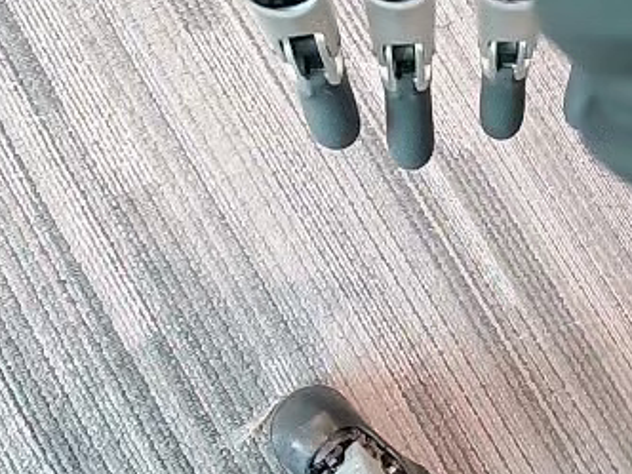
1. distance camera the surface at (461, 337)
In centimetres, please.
40.7 centimetres.
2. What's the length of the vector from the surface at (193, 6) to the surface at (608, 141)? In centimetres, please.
47.0 centimetres.
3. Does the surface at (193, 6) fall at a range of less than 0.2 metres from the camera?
No.
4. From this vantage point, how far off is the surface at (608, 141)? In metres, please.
0.048 metres.
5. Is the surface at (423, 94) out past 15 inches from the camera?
No.
